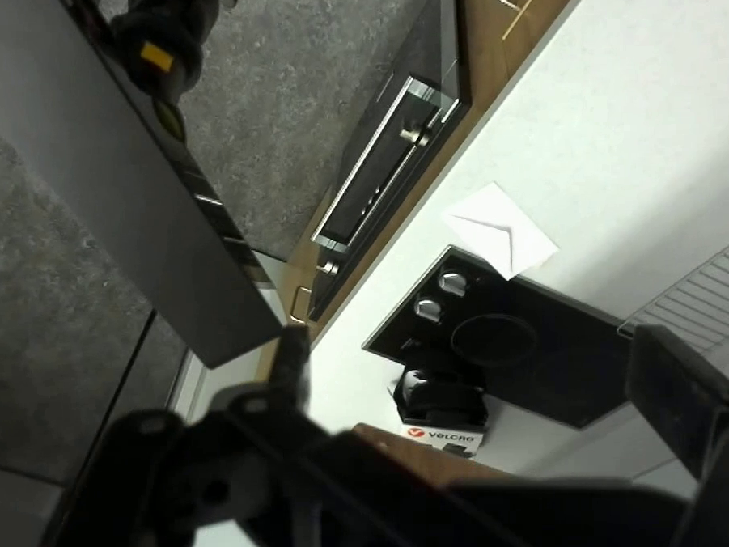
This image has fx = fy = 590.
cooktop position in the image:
(502, 337)
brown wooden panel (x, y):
(425, 457)
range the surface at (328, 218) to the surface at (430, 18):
512 mm.
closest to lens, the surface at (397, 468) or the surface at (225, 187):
The surface at (397, 468).
